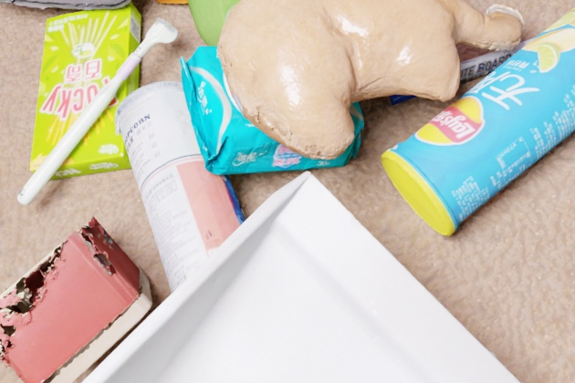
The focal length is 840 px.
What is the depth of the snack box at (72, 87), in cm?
72.9
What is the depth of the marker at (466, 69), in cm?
64.5
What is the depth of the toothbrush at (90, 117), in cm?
68.7
